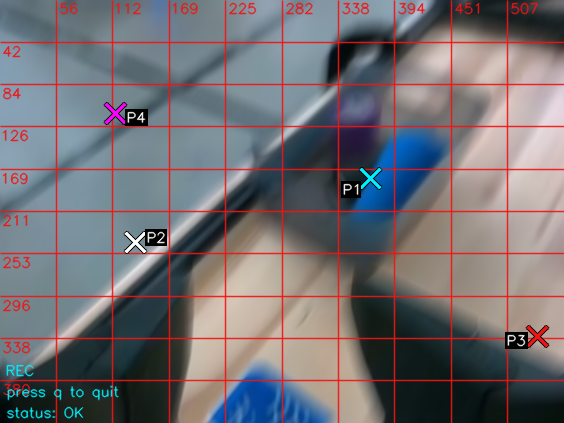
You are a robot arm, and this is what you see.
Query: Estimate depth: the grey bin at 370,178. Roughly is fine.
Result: 39cm or so.
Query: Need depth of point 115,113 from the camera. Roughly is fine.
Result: Looks like 207cm.
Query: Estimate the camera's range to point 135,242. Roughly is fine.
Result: That's 150cm.
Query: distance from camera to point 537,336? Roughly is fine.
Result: Its depth is about 35cm.
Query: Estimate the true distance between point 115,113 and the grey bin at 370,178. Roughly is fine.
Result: Looks like 195cm.
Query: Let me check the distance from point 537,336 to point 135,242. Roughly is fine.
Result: Looks like 135cm.
